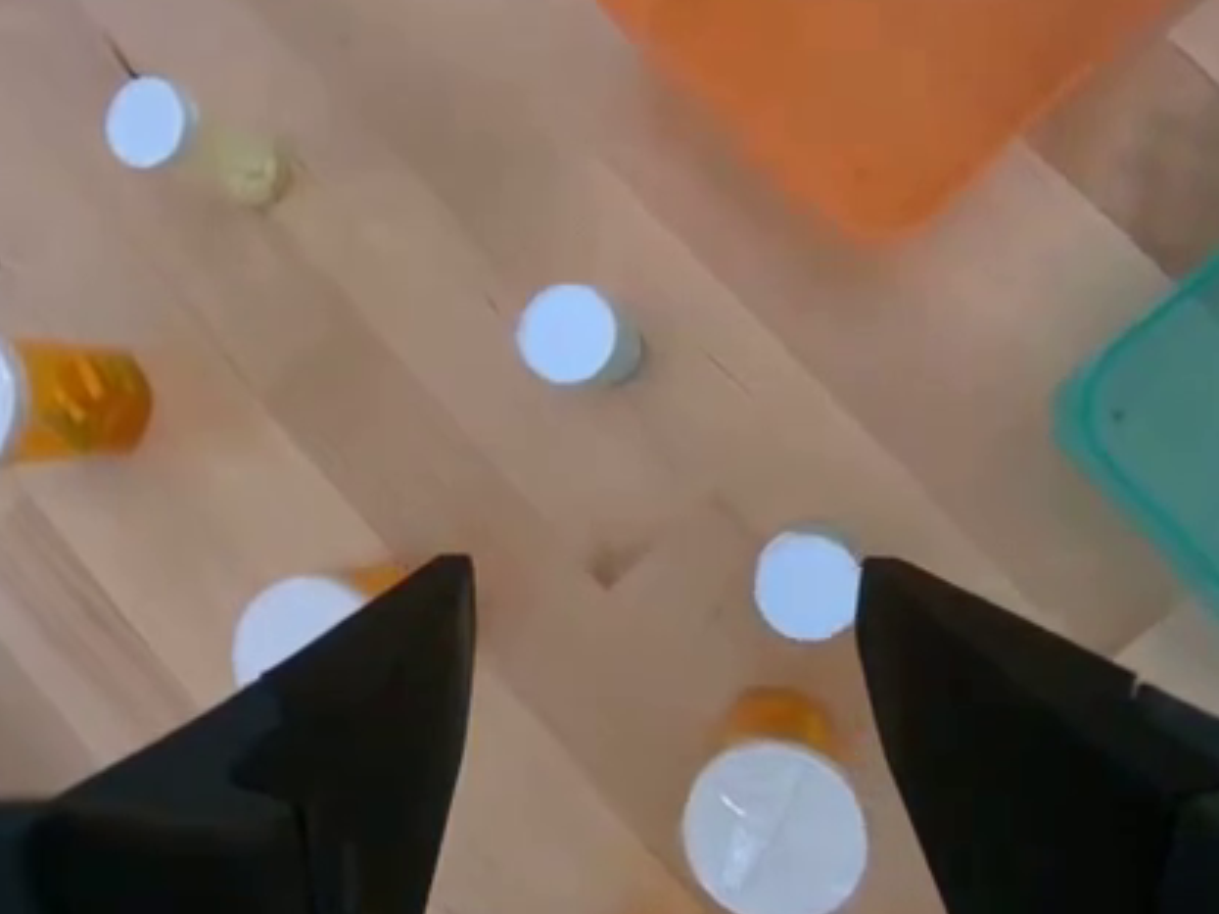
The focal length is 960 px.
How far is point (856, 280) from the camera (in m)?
0.297
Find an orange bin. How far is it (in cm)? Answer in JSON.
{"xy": [879, 30], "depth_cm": 29.4}
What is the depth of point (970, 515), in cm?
29.0
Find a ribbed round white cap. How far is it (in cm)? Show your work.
Pixel: (776, 839)
Opposite edges: (682, 834), (865, 834)
Size in pixels = 865 − 682 = 183 px
Actual size ≈ 4.5 cm
Distance = focal length × actual size / size in pixels = 960 × 4.5 / 183 = 23.6 cm
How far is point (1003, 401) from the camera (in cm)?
28.8
